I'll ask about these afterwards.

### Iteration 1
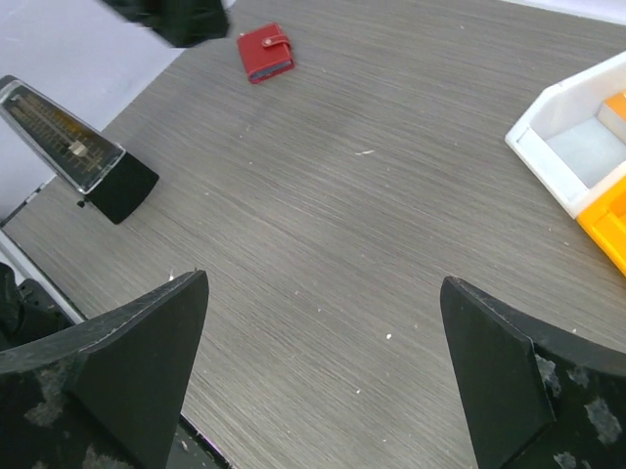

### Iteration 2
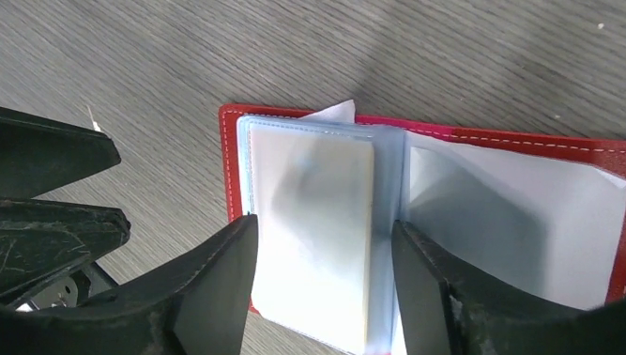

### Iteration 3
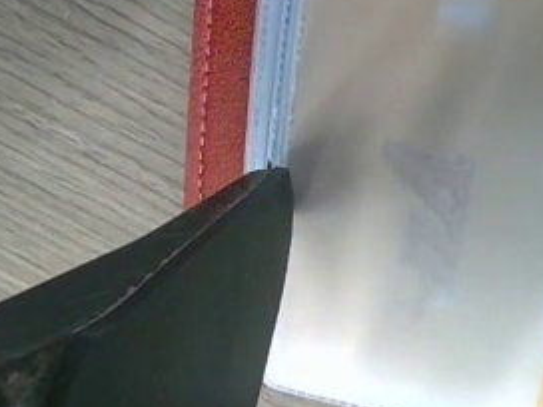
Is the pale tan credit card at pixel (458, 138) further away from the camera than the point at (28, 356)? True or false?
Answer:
True
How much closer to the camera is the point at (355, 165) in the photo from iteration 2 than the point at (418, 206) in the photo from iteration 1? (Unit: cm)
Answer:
35.6 centimeters
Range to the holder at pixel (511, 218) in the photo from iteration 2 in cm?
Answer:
Approx. 12.8 centimeters
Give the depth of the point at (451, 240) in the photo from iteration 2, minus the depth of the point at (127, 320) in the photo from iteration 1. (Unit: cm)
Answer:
3.8 centimeters
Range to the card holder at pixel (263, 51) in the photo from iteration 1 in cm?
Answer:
Approx. 67.0 centimeters
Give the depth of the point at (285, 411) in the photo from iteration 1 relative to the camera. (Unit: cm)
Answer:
Approx. 42.1 centimeters
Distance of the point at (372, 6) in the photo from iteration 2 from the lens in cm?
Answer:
Approx. 13.6 centimeters
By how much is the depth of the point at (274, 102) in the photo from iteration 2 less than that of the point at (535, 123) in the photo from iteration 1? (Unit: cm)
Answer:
27.7 centimeters
